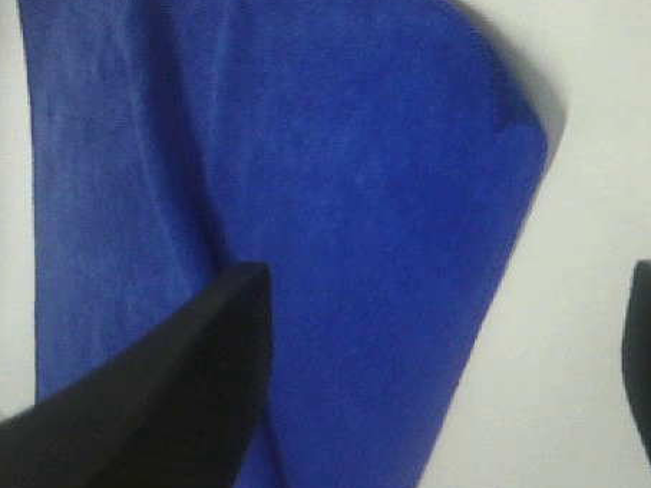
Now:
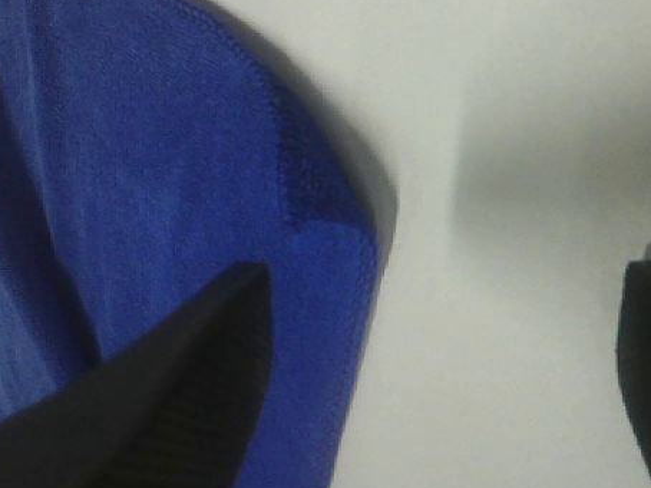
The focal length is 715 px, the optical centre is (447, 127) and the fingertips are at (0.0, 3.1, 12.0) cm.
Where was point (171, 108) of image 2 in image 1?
[367, 61]
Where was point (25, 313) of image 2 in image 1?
[172, 229]
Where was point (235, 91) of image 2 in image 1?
[437, 43]
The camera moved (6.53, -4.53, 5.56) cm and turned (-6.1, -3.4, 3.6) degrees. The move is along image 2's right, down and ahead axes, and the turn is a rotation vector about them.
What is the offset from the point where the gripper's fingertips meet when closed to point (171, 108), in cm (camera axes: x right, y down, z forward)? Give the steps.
In image 1: (367, 61)
Lens distortion: small
With the camera's turn undone = (367, 61) rotated by (6.1, 3.4, -3.6) degrees = (402, -12)
Parallax in x = 402 − 171 = 231 px
Pixels from centre = 402 − 447 = -45 px
Depth = (focal length × move right − pixels from centre × move ahead) ÷ parallax = (715 × 6.53 − (-45) × 5.56) ÷ 231 = (4668.95 − (-250.2)) ÷ 231 = 4919.15 ÷ 231 = 21.3 cm
Right of the camera = (x − centre x) × depth ÷ focal length = (171 − 447) × 21.3 ÷ 715 = -8.2 cm
Down from the camera = (y − centre y) × depth ÷ focal length = (108 − 127) × 21.3 ÷ 715 = -0.6 cm
Offset = (right, down, depth) − fingertips = (-8.2, -0.6, 21.3) − (0.0, 3.1, 12.0) = (-8.2, -3.7, 9.3) cm
Between the fingers? no
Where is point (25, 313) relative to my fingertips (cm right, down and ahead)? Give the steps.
In image 1: (172, 229)
Lens distortion: small
With the camera's turn undone = (172, 229) rotated by (6.1, 3.4, -3.6) degrees = (227, 166)
Parallax in x = 227 − 25 = 202 px
Pixels from centre = 227 − 447 = -220 px
Depth = (focal length × move right − pixels from centre × move ahead) ÷ parallax = (715 × 6.53 − (-220) × 5.56) ÷ 202 = (4668.95 − (-1223.2)) ÷ 202 = 5892.15 ÷ 202 = 29.2 cm
Right of the camera ≈ -17.0 cm
Down from the camera ≈ 7.5 cm
Offset = (right, down, depth) − fingertips = (-17.0, 7.5, 29.2) − (0.0, 3.1, 12.0) = (-17.0, 4.4, 17.2) cm
Between the fingers? no
